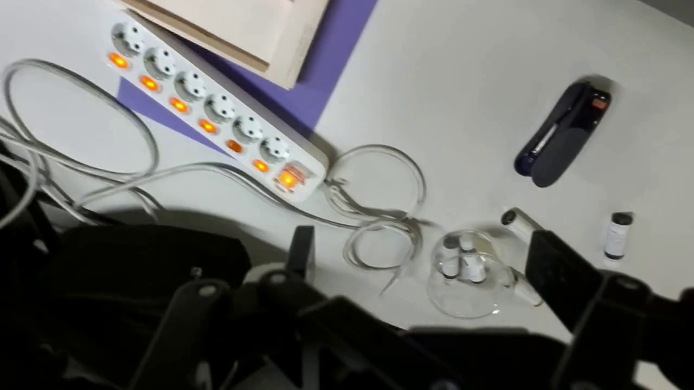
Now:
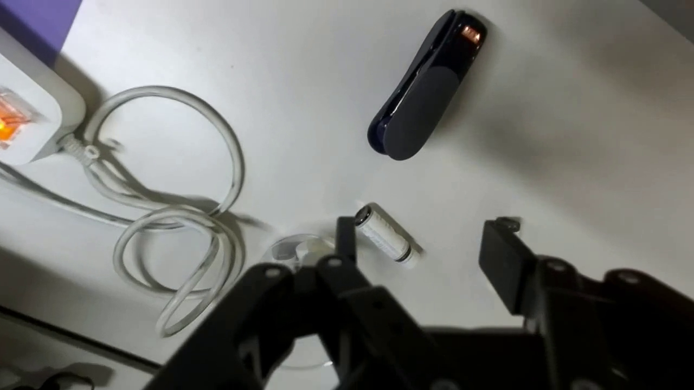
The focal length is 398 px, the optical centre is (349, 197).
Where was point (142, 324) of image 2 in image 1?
[353, 289]
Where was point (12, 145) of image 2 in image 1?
[294, 191]
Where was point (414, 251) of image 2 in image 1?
hidden
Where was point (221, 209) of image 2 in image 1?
[409, 216]
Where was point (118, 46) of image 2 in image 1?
[349, 123]
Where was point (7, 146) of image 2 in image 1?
[292, 191]
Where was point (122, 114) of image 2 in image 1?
[349, 163]
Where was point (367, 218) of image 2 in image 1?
[513, 220]
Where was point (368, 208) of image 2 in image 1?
[513, 212]
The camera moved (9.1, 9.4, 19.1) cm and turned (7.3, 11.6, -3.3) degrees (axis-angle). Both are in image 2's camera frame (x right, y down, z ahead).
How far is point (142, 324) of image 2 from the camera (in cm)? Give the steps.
In image 1: (353, 289)
Lens distortion: small
Without the rotation = (353, 289) rotated by (-7.3, -11.6, 3.3) degrees = (263, 345)
Disparity in x = 263 - 142 = 121 px
Pixels from centre = 263 - 349 = -86 px
Depth = (focal length * move right - pixels from centre * move ahead) / disparity = (398 * 9.1 - (-86) * 19.1) / 121 = (3621.8 - (-1642.6)) / 121 = 5264.4 / 121 = 43.5 cm
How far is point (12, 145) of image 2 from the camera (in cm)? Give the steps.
In image 1: (294, 191)
Lens distortion: small
Without the rotation = (294, 191) rotated by (-7.3, -11.6, 3.3) degrees = (207, 237)
Disparity in x = 207 - 12 = 195 px
Pixels from centre = 207 - 349 = -142 px
Depth = (focal length * move right - pixels from centre * move ahead) / disparity = (398 * 9.1 - (-142) * 19.1) / 195 = (3621.8 - (-2712.2)) / 195 = 6334 / 195 = 32.5 cm
